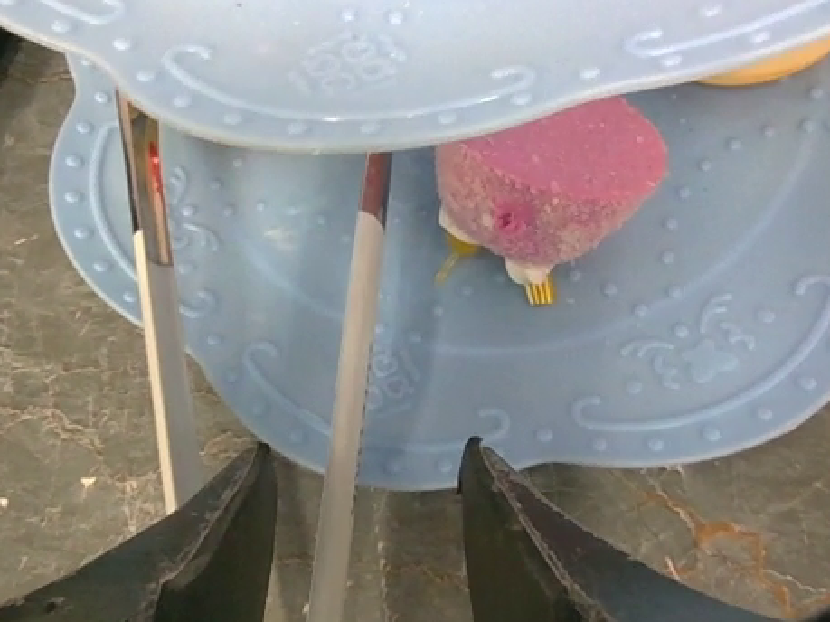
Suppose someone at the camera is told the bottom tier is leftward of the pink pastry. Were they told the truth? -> no
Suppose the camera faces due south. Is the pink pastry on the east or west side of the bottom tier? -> east
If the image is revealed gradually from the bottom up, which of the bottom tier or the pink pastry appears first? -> the bottom tier
